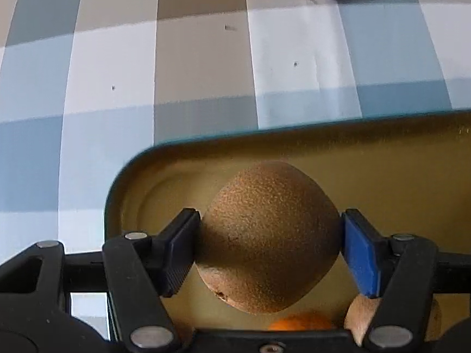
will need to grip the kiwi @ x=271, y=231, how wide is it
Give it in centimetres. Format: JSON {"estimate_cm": 5.3}
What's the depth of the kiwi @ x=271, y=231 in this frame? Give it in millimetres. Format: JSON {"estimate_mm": 129}
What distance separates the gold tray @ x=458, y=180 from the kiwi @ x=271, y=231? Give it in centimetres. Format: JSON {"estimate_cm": 15.3}
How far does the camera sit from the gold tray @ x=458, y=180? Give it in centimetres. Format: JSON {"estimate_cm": 23.0}
